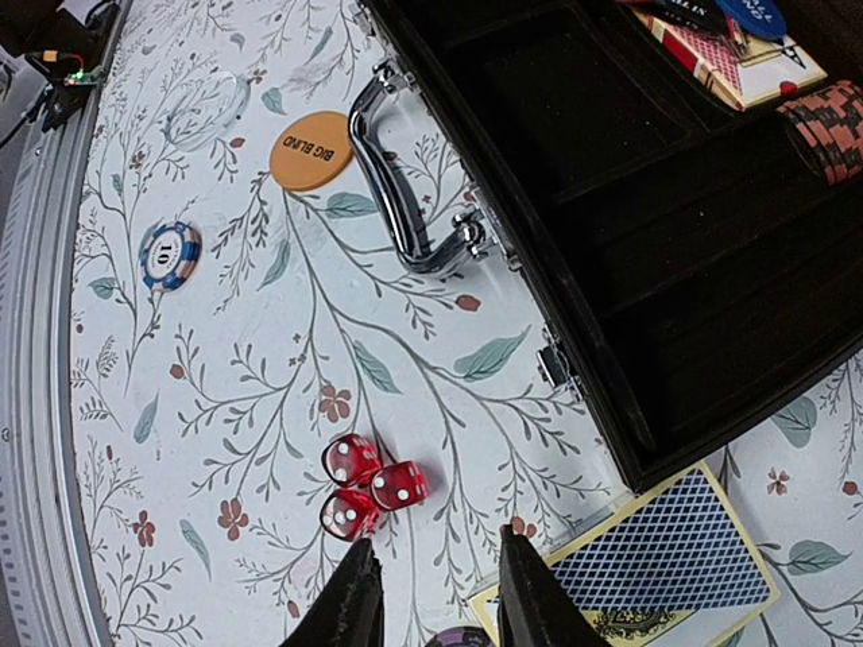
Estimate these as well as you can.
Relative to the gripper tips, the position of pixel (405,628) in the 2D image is lower.
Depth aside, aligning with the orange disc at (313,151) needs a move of 6.1 cm to the left and 7.2 cm up.
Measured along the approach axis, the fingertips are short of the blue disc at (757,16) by 12.8 cm.
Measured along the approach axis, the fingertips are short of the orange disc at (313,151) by 16.9 cm.
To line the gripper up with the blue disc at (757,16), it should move 15.0 cm to the right and 15.4 cm up.
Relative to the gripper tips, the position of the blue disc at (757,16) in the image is higher.
